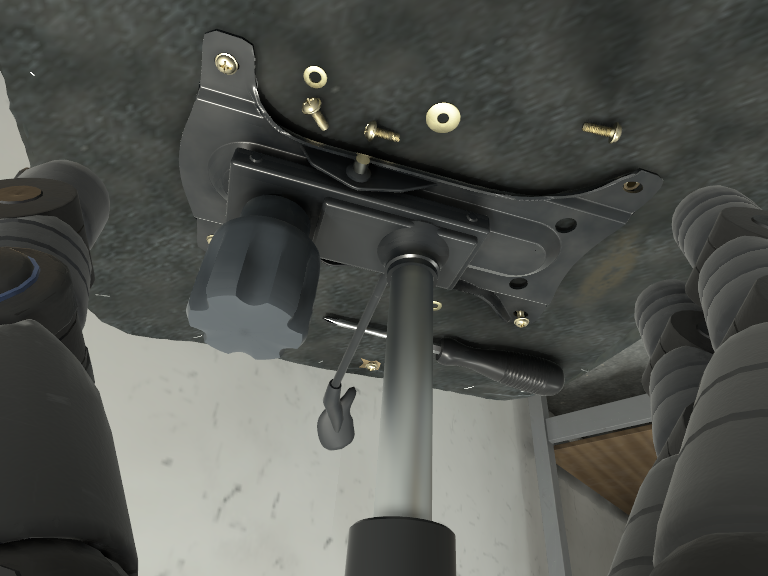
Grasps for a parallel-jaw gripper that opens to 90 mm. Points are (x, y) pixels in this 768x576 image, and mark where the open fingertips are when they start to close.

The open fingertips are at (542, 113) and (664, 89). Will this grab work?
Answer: No

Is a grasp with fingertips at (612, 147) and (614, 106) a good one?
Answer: Yes

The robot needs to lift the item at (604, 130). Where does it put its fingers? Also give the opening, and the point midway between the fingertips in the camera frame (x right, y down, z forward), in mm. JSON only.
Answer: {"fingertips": [[543, 139], [660, 117]], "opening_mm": 66, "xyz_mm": [131, -96, 316]}

